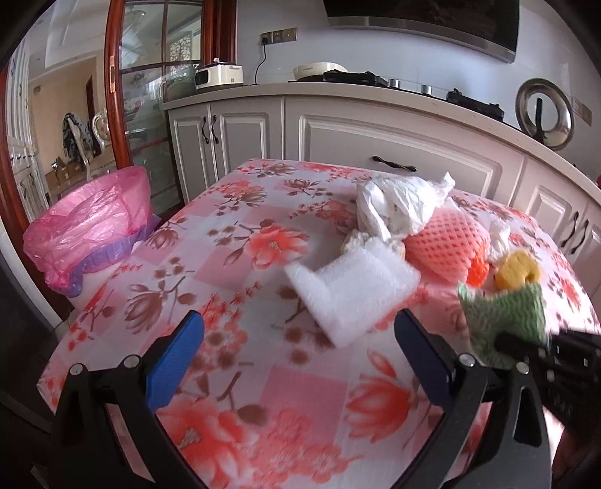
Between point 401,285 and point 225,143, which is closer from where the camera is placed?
point 401,285

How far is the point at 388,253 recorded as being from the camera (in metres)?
0.18

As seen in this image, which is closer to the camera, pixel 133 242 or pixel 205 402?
pixel 205 402

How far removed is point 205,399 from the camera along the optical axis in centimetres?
12.9

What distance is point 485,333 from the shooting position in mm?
130

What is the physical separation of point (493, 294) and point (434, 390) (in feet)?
0.73

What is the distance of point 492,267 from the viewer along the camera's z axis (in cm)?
23.1

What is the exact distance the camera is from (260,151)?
31.18 inches

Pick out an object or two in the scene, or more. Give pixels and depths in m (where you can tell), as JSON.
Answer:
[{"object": "white bubble-wrap sheet", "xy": [353, 293], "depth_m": 0.154}, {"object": "pink bag", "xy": [90, 226]}, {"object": "white plastic bag", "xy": [398, 203], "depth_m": 0.205}, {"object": "pink-and-orange foam net", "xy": [447, 248]}, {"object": "wooden glass door", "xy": [150, 94]}]

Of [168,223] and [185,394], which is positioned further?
[168,223]

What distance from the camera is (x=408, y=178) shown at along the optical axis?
8.66 inches

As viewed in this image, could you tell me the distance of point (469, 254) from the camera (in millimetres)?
180

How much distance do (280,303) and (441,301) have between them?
0.523ft

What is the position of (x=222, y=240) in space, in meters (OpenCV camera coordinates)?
(-0.095, -0.008, 0.273)

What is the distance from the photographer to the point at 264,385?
142 millimetres

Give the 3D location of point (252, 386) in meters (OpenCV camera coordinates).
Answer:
(-0.033, 0.099, 0.141)

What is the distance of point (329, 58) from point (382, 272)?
4.140ft

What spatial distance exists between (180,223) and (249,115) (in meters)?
0.61
